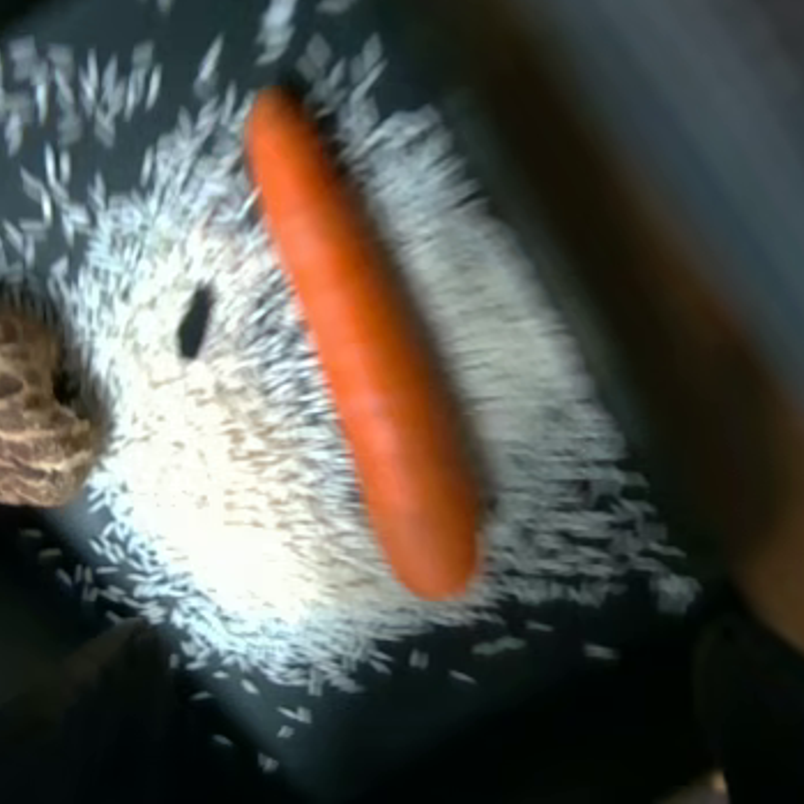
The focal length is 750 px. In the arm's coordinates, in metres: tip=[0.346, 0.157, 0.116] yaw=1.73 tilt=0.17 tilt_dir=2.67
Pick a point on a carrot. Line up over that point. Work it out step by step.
Carrot: pixel (385, 381)
Spot straight below the gripper: (390, 389)
Error right in the picture ≈ -0.001 m
Error up in the picture ≈ 0.002 m
Picture right, in the arm's axes = (cos(yaw), sin(yaw)) = (cos(1.73), sin(1.73)) = (-0.159, 0.987)
Picture up, in the arm's axes = (-sin(yaw), cos(yaw)) = (-0.987, -0.159)
Move = error right * picture right + error up * picture up = -0.001 * (-0.159, 0.987) + 0.002 * (-0.987, -0.159) = (-0.002, -0.001) m
Goal = tip + move = (0.346, 0.157) + (-0.002, -0.001) = (0.344, 0.156) m
Distance to move = sqrt((-0.002)^2 + (-0.001)^2) = 0.002 m
Lined up to begin with (within 0.02 m)? 0.002 < 0.02, so yes
